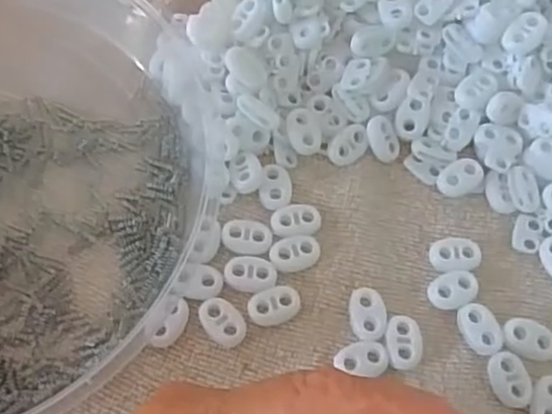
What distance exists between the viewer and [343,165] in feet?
1.027

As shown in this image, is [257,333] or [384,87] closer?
[257,333]

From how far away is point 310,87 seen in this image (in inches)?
12.66

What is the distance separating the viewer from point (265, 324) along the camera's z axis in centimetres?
27.5

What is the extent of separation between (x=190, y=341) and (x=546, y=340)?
0.147 metres

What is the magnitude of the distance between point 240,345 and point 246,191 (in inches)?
2.68

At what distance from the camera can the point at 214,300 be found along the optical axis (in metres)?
0.276

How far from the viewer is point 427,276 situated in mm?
292

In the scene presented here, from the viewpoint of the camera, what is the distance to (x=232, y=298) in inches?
11.06

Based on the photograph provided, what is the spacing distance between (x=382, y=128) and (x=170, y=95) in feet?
0.332

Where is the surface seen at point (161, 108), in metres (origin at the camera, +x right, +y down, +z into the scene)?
(-0.054, -0.046, 0.315)

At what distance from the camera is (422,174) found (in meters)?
0.316

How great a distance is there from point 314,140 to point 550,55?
11.6 centimetres

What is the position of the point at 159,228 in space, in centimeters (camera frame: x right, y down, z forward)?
(-5.0, 0.9, 28.5)

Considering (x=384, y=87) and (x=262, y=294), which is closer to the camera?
(x=262, y=294)

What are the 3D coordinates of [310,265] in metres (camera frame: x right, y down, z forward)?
(0.015, 0.025, 0.289)

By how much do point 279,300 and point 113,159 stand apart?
101 mm

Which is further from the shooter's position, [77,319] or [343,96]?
[343,96]

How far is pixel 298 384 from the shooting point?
158 millimetres

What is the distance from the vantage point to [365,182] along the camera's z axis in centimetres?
30.8

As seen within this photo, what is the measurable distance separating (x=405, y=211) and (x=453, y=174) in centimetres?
2.8
